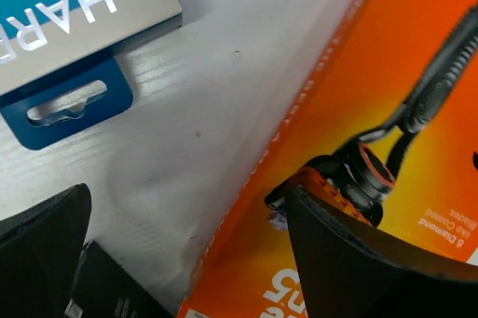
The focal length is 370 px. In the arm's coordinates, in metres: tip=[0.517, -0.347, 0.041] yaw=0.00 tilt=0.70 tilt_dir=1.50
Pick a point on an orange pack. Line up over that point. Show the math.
Orange pack: at (389, 132)
Spot straight below the gripper: (189, 179)
Error right in the picture ≈ 0.078 m
Error up in the picture ≈ 0.026 m
Picture right, in the arm's axes = (cos(yaw), sin(yaw)) = (cos(0.00), sin(0.00)) = (1.000, 0.000)
Picture up, in the arm's axes = (-sin(yaw), cos(yaw)) = (0.000, 1.000)
Move = error right · picture right + error up · picture up = 0.078 · (1.000, 0.000) + 0.026 · (0.000, 1.000) = (0.078, 0.026) m
New position = tip + move = (0.517, -0.347) + (0.078, 0.026) = (0.595, -0.321) m
Distance to move = √(0.078² + 0.026²) = 0.082 m
Lined up before moving (within 0.02 m)? 0.082 ≥ 0.02, so no
